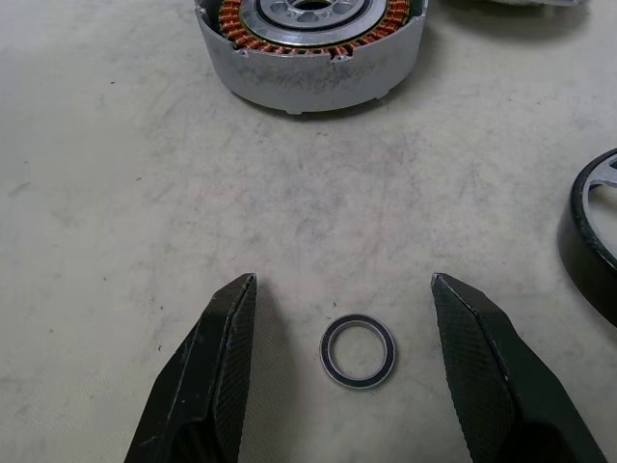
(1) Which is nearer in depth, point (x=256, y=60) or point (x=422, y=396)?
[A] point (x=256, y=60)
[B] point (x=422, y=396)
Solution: [B] point (x=422, y=396)
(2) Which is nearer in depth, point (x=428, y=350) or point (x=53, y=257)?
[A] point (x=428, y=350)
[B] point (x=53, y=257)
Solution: [A] point (x=428, y=350)
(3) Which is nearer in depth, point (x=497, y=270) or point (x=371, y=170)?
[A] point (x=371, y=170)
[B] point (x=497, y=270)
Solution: [B] point (x=497, y=270)
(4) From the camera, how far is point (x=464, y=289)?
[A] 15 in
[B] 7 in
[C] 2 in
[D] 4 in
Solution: [D] 4 in
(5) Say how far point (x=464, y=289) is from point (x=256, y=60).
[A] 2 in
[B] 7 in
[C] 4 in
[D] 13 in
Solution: [C] 4 in
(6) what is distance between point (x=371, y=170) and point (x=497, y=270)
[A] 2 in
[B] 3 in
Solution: [A] 2 in
